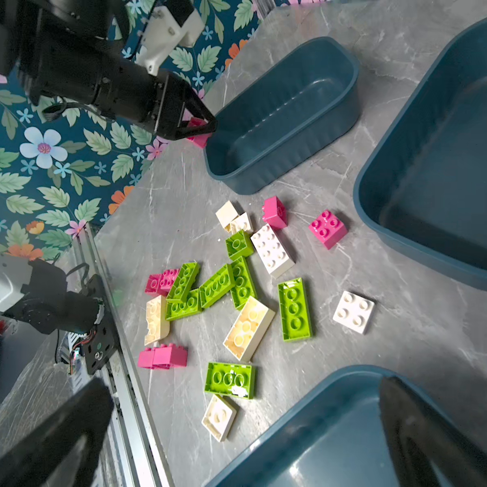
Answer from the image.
If the image were mirrored left to right before planning, on which side, left or right, would the small pink lego seen at <328, 227> appear?
Answer:
left
Sideways bump of the small pink lego seen at <328, 227> with the gripper: leading edge is left or right, camera view?
Answer:
right
Which direction, left or right from the camera's perspective, does the lime oblong brick seen at <295, 318> travel if someone pushes it directly away from the pink brick seen at <171, 354>?
Answer:
right
To keep the pink brick seen at <171, 354> from colliding with the lime oblong brick seen at <295, 318>, which sideways direction in the image should it not be moved, left or right?
Answer:
right
